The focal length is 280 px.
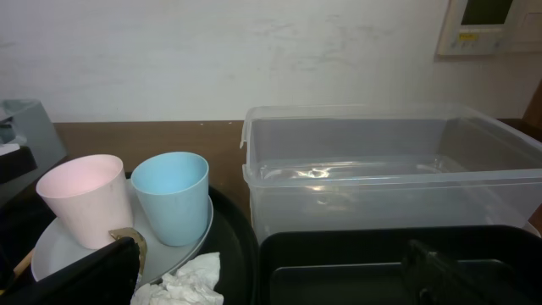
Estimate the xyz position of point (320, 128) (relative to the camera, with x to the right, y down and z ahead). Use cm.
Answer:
(7.9, -3.5, 41.5)

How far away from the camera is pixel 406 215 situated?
10.86 inches

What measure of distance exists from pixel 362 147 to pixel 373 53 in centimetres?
24.2

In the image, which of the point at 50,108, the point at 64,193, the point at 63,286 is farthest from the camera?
the point at 50,108

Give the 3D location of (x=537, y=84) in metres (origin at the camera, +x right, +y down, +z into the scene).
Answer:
(0.583, -0.146, 0.592)

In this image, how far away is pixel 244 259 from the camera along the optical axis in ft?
0.96

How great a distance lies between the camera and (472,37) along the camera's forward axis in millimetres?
541

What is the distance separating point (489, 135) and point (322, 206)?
268 mm

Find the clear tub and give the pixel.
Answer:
(381, 179)

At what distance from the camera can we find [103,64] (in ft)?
1.88

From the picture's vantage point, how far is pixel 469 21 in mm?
527

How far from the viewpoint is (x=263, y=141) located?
421mm

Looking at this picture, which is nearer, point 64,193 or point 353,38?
point 64,193

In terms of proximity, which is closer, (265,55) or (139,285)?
(139,285)

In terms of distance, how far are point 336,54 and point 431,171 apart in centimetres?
29.1

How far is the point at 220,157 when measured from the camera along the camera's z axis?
1.615 ft

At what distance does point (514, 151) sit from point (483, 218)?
10.5 centimetres

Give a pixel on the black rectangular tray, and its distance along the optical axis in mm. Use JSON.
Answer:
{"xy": [356, 263], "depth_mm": 288}

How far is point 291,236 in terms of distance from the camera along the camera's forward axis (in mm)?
270
